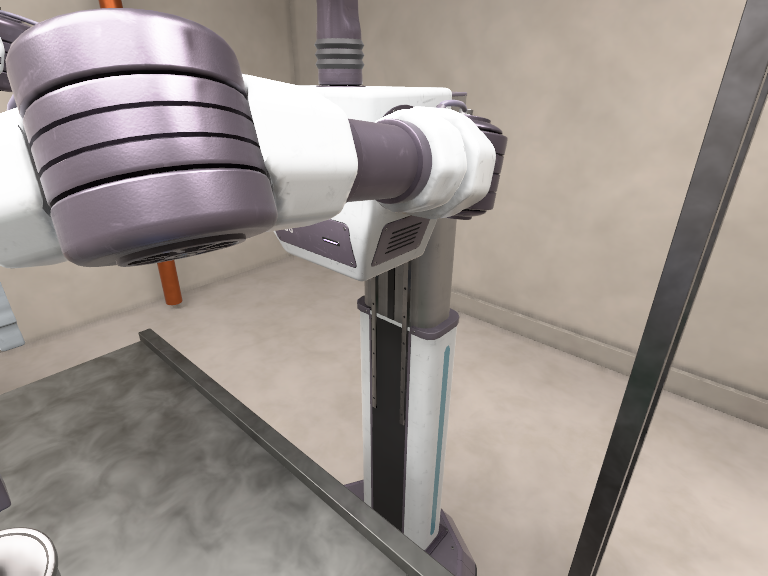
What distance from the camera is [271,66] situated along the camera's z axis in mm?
3022

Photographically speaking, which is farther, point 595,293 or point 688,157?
point 595,293

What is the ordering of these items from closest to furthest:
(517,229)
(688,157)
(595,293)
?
(688,157), (595,293), (517,229)

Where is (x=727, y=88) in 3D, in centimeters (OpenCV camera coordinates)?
(38.0, -22.1, 48.0)

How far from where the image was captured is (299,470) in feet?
1.910

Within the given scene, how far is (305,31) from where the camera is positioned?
9.743 feet

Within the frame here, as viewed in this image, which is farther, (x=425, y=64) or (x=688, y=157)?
(x=425, y=64)

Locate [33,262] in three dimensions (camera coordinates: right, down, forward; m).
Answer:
(-0.174, -0.013, 0.216)

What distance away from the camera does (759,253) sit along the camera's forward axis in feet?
5.694

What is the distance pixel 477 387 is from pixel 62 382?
1712 millimetres

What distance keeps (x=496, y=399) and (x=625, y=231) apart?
0.994 meters

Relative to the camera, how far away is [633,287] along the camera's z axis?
6.863ft

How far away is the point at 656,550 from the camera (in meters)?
1.381

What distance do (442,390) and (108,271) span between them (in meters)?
2.501

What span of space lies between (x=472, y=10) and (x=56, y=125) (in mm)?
2479

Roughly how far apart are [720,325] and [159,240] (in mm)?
2340

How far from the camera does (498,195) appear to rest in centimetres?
240.7

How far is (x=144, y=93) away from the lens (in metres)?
0.166

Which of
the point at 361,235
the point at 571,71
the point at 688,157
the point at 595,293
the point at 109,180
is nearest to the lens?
the point at 109,180

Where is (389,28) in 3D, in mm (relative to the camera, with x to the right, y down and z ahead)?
(32, -1512, 2527)

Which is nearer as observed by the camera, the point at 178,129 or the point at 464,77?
the point at 178,129

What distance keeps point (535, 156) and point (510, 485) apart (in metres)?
1.551

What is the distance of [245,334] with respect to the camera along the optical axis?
2.527 m
